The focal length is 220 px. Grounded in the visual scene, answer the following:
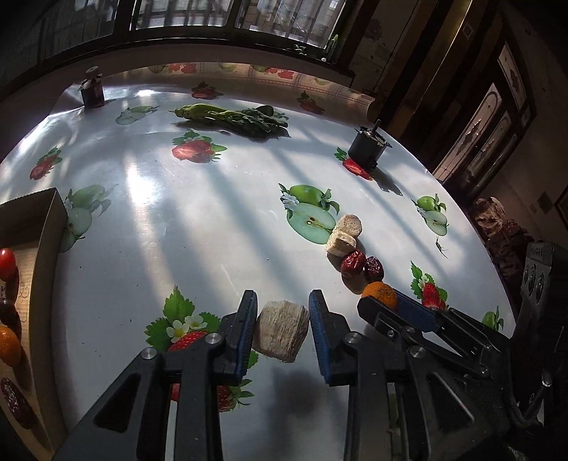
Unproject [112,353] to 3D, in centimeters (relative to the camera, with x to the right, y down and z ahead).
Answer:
(-12.0, 8.0, 10.1)

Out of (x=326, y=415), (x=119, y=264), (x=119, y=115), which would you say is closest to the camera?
(x=326, y=415)

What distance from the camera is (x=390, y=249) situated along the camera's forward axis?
24.7 centimetres

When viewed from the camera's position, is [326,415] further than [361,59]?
No

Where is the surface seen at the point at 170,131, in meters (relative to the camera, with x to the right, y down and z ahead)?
(-0.169, -0.163, 0.268)

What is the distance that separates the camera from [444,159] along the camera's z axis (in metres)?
1.921

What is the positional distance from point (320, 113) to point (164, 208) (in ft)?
1.515

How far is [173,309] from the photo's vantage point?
0.138 metres

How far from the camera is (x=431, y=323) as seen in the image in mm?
136

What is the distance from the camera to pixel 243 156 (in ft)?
0.891

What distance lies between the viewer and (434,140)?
43.73 inches

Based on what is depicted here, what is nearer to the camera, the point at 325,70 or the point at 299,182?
the point at 299,182

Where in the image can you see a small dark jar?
(92, 90)

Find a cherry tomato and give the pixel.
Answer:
[7,263]

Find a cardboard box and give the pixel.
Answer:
(42, 256)

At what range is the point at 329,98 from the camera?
499mm

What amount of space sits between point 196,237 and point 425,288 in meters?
0.264

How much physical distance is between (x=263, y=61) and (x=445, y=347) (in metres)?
1.256

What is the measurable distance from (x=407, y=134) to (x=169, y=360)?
1428 millimetres

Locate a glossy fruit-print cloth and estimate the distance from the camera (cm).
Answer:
(199, 220), 19.1 cm

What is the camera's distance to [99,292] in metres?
0.121
